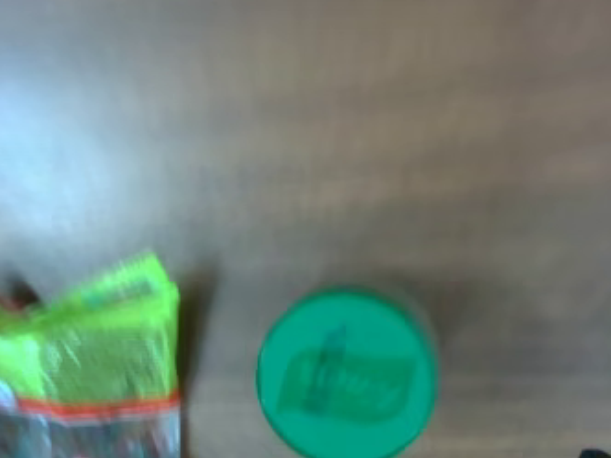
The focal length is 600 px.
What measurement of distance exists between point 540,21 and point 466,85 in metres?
0.042

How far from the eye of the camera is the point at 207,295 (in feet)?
1.024

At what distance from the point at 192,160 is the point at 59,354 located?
118 millimetres

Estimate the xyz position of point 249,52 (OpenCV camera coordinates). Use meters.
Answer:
(-0.029, -0.089, 0.307)

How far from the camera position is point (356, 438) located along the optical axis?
0.699 ft

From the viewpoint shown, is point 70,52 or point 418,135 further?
point 70,52

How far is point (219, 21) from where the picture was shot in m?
0.310

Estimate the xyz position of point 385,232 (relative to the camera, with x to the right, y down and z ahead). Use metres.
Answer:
(0.039, 0.002, 0.295)

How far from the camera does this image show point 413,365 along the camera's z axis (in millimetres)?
211

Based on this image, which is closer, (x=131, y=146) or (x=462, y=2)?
(x=462, y=2)

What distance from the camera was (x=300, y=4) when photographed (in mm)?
302

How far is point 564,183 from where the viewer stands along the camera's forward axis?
0.918 feet

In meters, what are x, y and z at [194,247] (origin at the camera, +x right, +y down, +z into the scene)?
(-0.059, 0.010, 0.313)

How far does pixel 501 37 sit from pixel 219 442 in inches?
9.67

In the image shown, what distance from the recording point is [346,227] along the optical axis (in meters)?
0.298

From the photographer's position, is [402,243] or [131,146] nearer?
[402,243]

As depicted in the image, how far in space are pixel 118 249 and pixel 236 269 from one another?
0.223 ft

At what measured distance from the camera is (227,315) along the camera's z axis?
1.018 ft

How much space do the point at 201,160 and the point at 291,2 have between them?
0.091 m

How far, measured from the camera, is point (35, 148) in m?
0.331

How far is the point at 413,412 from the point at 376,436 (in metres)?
0.016
